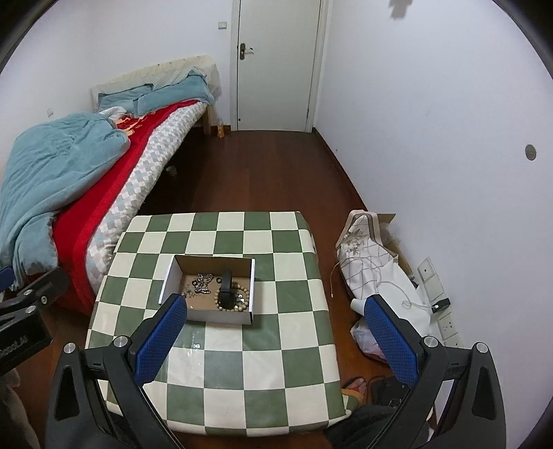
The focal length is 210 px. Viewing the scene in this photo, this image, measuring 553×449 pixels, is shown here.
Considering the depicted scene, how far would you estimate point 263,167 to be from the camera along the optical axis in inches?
66.72

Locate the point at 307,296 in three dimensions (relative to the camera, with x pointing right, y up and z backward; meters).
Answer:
(0.074, -0.139, -0.466)

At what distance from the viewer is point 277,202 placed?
4.584 feet

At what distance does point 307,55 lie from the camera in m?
1.618

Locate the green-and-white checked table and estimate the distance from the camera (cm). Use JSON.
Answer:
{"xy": [263, 349], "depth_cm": 37.8}

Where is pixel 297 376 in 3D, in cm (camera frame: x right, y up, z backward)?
(4.2, -27.3, -34.2)

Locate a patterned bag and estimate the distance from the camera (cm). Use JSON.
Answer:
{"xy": [370, 263], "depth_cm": 84.3}

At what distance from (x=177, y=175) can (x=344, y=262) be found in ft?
4.691

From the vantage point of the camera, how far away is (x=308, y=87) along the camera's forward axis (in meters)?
1.901

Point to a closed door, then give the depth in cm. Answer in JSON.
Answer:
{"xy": [277, 66], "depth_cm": 170.4}

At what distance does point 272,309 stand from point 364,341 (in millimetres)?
531

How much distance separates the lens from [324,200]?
1.463m

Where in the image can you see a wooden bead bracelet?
(244, 299)

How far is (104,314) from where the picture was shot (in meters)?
0.369

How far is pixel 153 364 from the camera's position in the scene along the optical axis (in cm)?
6.6

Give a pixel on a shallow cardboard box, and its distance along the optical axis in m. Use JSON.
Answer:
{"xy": [211, 316], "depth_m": 0.381}

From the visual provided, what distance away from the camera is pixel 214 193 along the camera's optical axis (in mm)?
1426

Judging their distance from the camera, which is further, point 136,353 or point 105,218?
point 105,218

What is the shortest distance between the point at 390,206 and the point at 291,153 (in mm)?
1177

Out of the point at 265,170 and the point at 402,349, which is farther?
the point at 265,170

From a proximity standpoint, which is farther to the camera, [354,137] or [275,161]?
[275,161]

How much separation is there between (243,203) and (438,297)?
1.216 metres
